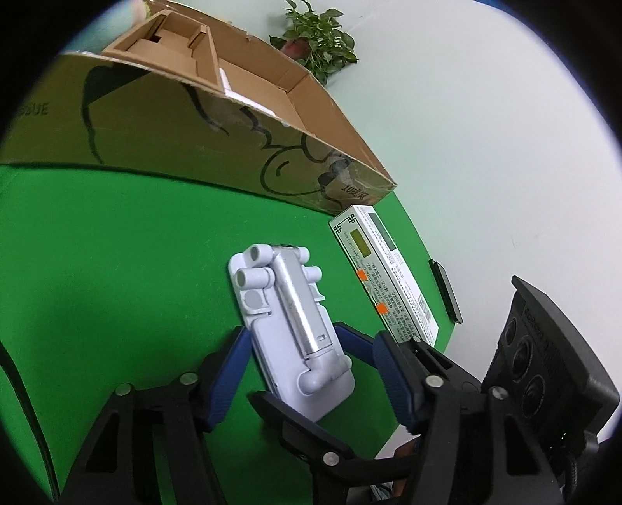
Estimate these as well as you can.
Depth of the point at (351, 418) from the viewer (inches)? Round it. Just the number. 6
Checking: how far is the point at (170, 150) from the point at (208, 275) (inches)? Round it. Just the number. 3
How far does the camera sit from the point at (317, 366) (inches)? Round it. Just the number. 5
Checking: how far is the point at (208, 275) from my camera right now (inches)? Round it. Just the number. 5
